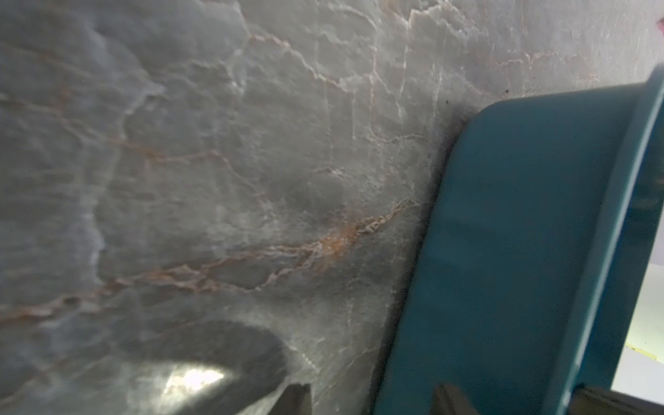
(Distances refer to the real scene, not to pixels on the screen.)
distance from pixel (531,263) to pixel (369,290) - 2.2 in
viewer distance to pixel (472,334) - 3.8 in
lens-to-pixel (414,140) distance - 4.8 in
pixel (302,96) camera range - 3.5 in
